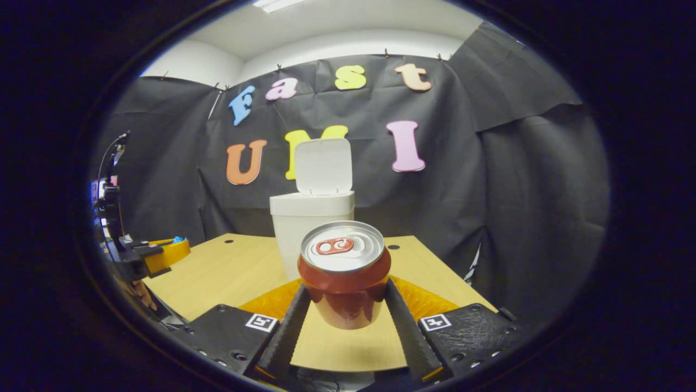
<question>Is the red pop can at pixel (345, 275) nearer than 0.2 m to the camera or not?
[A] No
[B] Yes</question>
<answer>[B] Yes</answer>
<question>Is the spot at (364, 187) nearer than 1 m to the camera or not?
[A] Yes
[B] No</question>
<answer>[A] Yes</answer>
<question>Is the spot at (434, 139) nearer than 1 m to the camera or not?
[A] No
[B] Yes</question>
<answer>[B] Yes</answer>
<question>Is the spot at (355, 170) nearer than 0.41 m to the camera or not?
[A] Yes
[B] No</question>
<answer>[B] No</answer>
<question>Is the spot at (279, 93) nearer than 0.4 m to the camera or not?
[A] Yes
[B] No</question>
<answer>[B] No</answer>
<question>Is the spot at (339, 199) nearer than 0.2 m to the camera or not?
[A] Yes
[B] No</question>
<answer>[B] No</answer>
